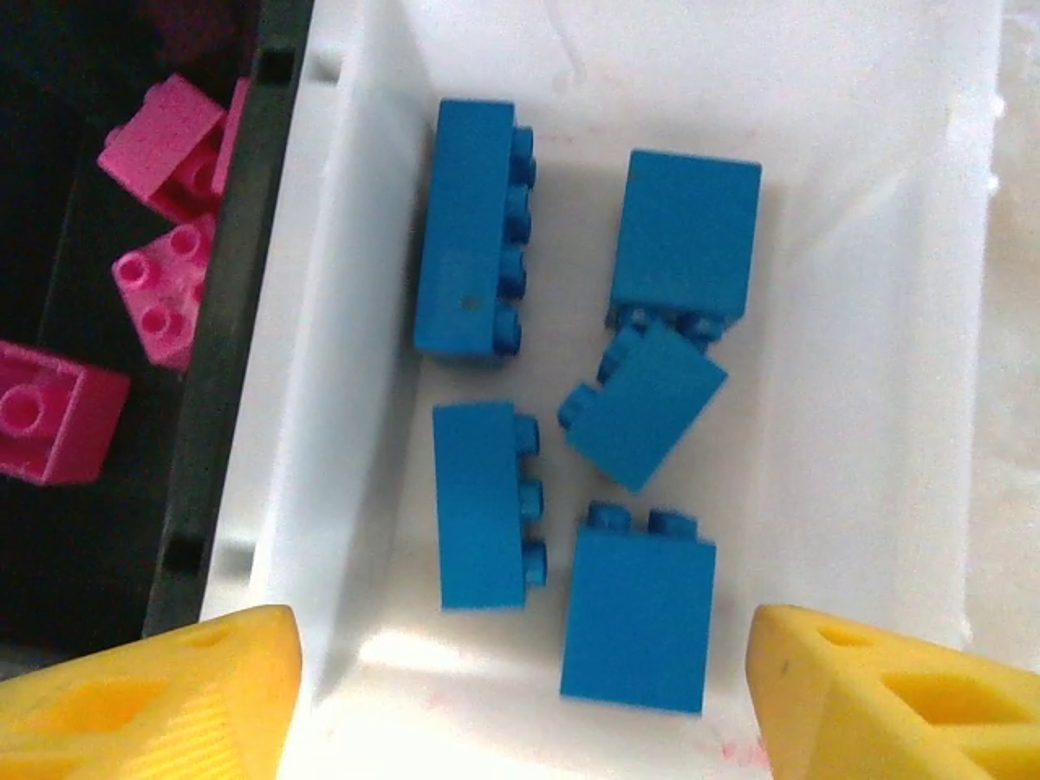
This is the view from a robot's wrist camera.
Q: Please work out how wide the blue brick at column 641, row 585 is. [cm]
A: about 3.1 centimetres
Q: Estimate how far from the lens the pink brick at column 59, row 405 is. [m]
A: about 0.172 metres
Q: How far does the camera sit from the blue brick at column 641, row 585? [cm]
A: about 14.3 centimetres
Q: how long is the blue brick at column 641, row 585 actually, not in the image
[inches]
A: about 1.7 inches
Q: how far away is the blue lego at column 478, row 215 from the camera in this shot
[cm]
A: about 15.4 centimetres
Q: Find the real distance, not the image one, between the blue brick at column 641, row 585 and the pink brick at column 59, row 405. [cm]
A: about 16.1 centimetres
